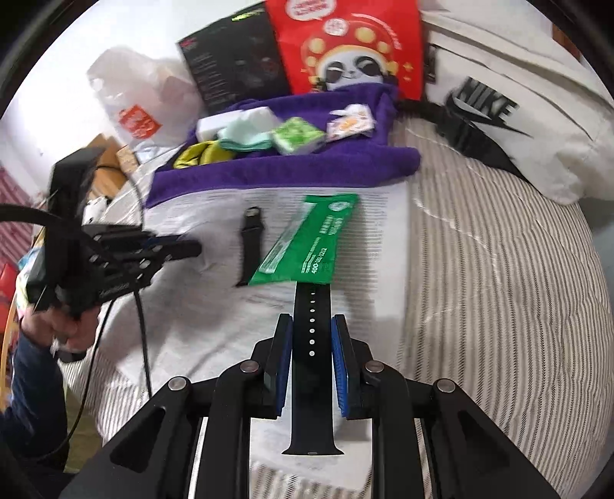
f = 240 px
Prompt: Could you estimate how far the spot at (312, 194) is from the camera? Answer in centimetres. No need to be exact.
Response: Roughly 24 cm from the viewpoint.

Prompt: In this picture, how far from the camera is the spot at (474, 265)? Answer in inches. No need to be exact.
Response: Estimated at 6 in.

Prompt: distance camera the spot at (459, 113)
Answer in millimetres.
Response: That's 224 mm.

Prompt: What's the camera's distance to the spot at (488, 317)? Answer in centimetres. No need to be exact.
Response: Somewhere near 14 cm.

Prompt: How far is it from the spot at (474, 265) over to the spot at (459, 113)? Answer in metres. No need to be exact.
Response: 0.22 m

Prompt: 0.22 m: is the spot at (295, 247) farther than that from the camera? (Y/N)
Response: N

